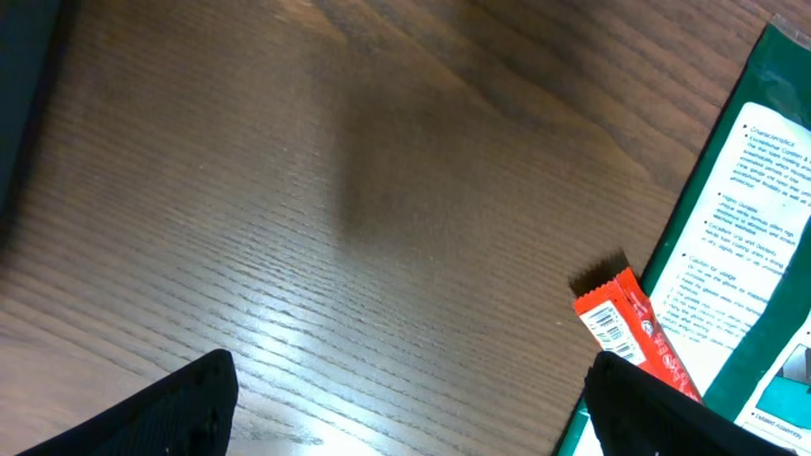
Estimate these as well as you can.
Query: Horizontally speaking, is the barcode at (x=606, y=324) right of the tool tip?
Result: yes
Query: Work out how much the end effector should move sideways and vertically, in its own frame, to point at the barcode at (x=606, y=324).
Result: 9.3 cm right and 5.3 cm down
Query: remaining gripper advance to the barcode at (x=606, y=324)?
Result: 8.2 cm
